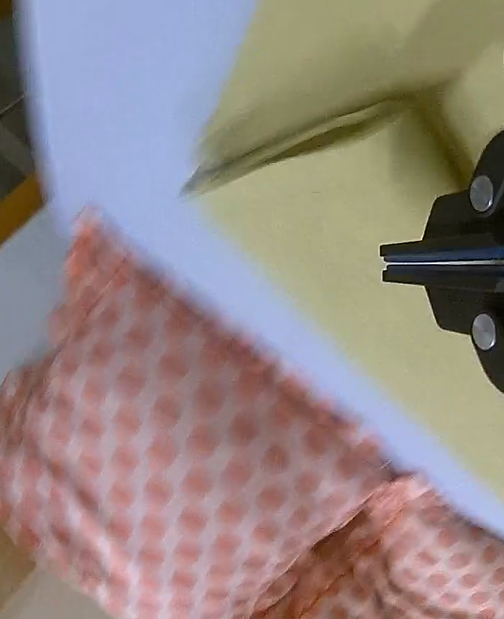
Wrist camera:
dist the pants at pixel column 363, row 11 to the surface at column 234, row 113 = 9 cm
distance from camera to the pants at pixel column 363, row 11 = 13 cm
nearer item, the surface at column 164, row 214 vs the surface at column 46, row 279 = the surface at column 164, row 214
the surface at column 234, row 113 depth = 21 cm
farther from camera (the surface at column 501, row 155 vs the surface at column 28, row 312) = the surface at column 28, row 312
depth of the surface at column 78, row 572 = 43 cm
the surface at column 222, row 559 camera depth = 42 cm
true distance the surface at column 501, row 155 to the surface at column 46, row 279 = 67 cm
